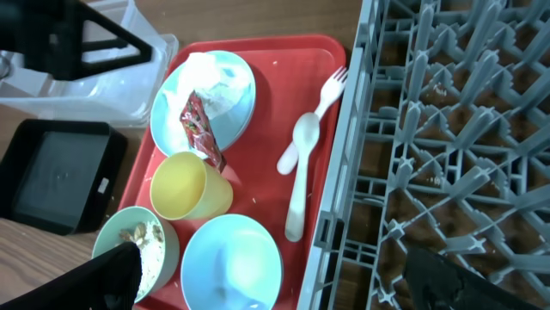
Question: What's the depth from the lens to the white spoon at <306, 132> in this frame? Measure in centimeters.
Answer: 34.5cm, roughly.

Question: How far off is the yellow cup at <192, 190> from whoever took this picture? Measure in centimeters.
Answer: Depth: 35.9cm.

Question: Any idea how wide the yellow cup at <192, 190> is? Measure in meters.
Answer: It measures about 0.092m.

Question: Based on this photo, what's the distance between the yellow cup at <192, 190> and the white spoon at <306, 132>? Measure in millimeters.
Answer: It comes to 164mm.

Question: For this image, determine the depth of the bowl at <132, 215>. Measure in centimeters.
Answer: Close to 38.7cm.

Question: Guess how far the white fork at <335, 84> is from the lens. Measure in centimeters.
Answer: 35.0cm or so.

